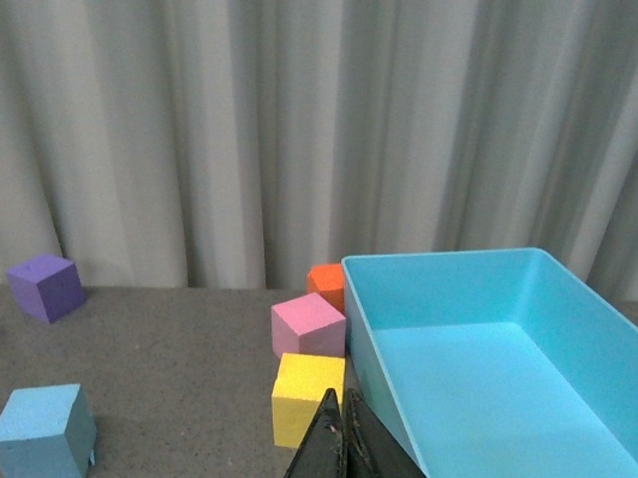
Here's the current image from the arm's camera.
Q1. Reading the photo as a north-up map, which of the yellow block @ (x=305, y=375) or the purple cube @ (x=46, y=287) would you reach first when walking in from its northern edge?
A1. The purple cube

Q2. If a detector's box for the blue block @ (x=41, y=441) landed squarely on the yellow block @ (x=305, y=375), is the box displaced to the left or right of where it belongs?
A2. Right

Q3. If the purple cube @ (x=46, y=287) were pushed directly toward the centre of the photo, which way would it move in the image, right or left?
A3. Right

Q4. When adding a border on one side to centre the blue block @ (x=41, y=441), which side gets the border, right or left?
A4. Left

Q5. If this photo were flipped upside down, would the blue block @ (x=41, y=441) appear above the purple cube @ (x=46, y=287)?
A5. Yes

